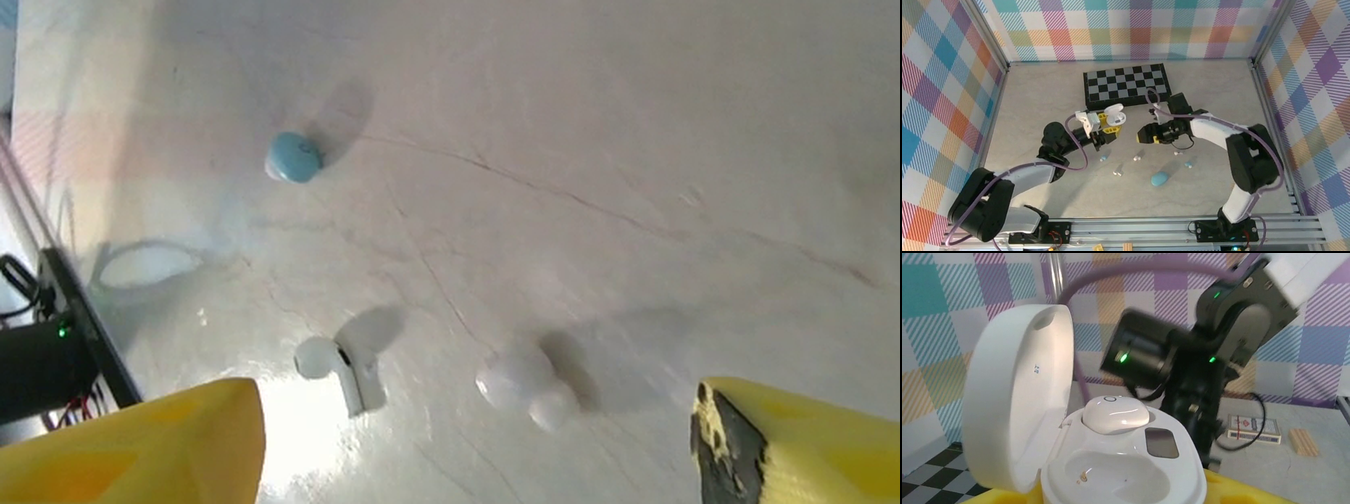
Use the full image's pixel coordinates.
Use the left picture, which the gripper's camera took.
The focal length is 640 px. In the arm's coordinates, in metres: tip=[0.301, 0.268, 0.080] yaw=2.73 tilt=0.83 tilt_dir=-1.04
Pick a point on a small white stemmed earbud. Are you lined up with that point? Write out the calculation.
Small white stemmed earbud: at (337, 370)
Going straight down, the gripper lands at: (676, 322)
Error right in the picture ≈ -0.126 m
Error up in the picture ≈ -0.038 m
Picture right, in the arm's axes = (cos(yaw), sin(yaw)) = (cos(2.73), sin(2.73)) = (-0.916, 0.400)
Picture up, in the arm's axes = (-sin(yaw), cos(yaw)) = (-0.400, -0.916)
Move = error right × picture right + error up × picture up = -0.126 × (-0.916, 0.400) + (-0.038) × (-0.400, -0.916) = (0.131, -0.016) m
New position = tip + move = (0.301, 0.268) + (0.131, -0.016) = (0.432, 0.252) m
Length of the move = √(0.131² + (-0.016)²) = 0.132 m
Lined up (within 0.02 m)? 0.132 ≥ 0.02, so no
